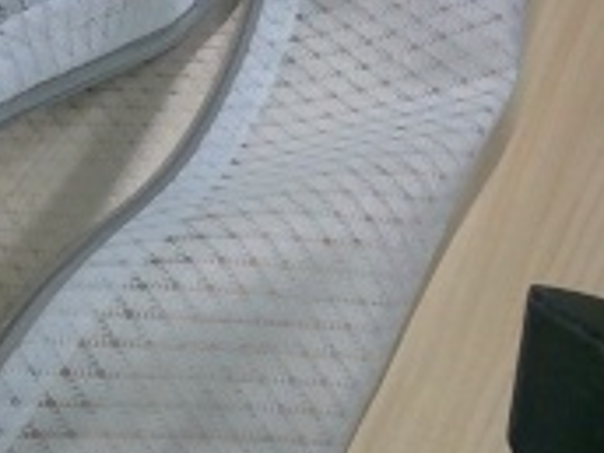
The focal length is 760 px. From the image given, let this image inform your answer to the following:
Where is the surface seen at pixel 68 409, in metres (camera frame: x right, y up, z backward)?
(-0.049, -0.038, -0.153)

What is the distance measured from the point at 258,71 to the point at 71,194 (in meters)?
0.063

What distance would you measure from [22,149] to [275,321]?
83mm

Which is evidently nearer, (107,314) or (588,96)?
(107,314)

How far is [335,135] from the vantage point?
20.5cm

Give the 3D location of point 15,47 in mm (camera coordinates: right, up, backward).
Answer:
(-70, 44, -182)

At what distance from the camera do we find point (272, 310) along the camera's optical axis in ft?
0.567

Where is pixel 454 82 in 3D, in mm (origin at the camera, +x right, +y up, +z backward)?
(40, 39, -219)

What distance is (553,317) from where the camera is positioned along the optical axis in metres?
0.093

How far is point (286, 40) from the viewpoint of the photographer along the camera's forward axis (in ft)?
0.727

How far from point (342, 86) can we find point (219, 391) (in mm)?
95

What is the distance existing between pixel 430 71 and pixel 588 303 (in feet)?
0.441

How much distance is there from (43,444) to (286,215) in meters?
0.077

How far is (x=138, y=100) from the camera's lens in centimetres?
20.8

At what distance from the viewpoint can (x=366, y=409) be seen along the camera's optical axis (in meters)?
0.174

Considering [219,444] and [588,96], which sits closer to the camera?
[219,444]

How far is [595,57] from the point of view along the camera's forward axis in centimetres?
23.5

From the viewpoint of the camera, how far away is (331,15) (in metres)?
0.223

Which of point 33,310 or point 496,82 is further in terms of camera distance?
point 496,82

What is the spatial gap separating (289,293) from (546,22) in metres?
0.123

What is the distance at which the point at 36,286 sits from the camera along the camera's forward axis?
17.6 cm
